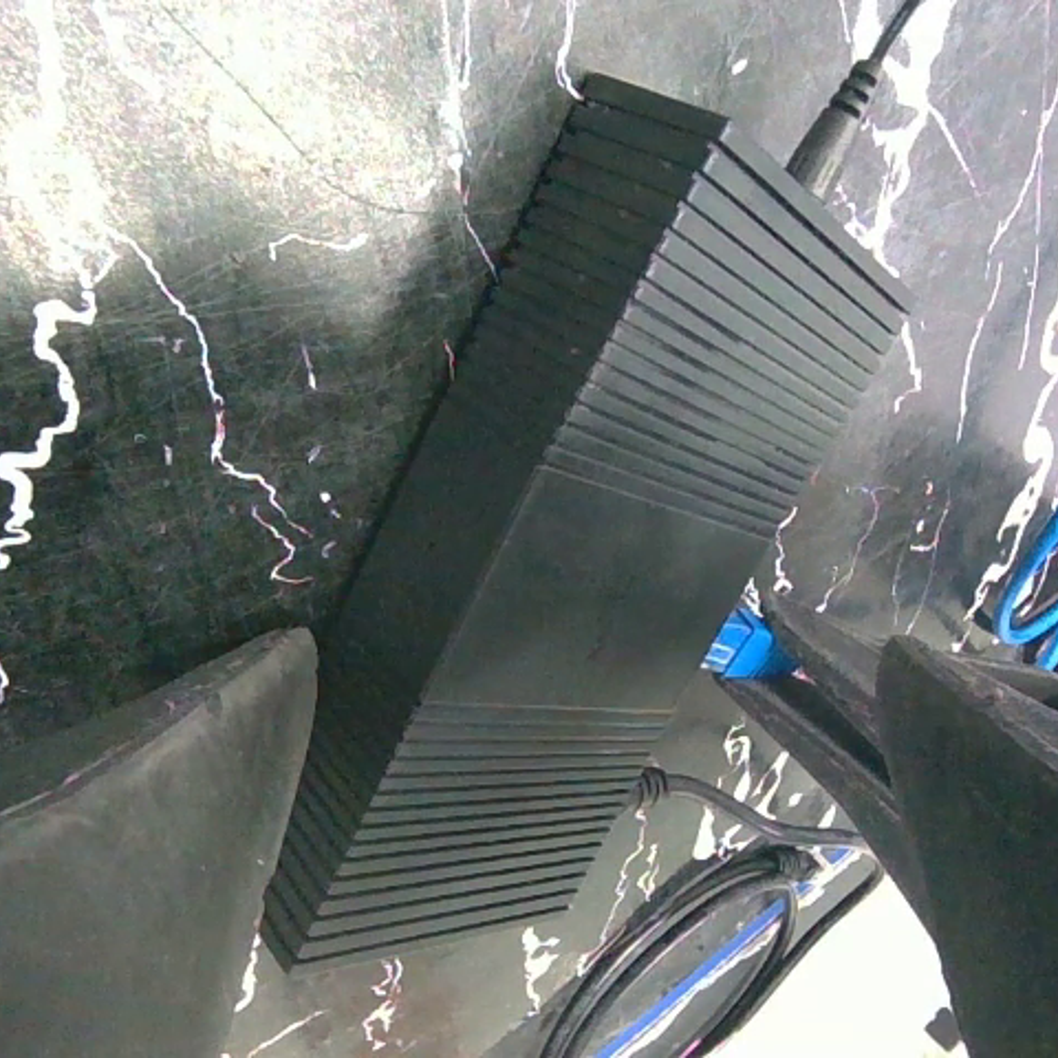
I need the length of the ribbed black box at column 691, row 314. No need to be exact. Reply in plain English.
The object referred to as the ribbed black box at column 691, row 314 is roughly 138 mm long.

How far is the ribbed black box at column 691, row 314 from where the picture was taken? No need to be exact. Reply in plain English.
In camera coordinates, the ribbed black box at column 691, row 314 has a depth of 133 mm.

